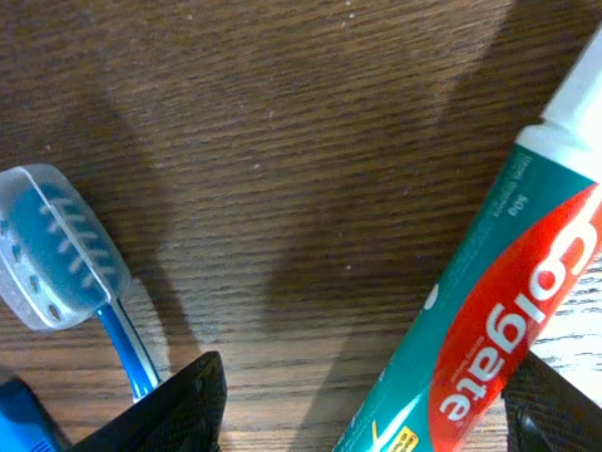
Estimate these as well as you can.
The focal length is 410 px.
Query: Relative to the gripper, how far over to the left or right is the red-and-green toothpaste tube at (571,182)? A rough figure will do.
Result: 0.04 m to the right to line up with the red-and-green toothpaste tube at (571,182).
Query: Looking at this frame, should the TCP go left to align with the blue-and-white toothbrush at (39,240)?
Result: Yes.
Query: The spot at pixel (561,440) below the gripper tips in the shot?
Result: Yes.
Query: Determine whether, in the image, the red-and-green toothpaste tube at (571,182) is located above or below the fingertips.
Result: The red-and-green toothpaste tube at (571,182) appears above the fingertips in the image.
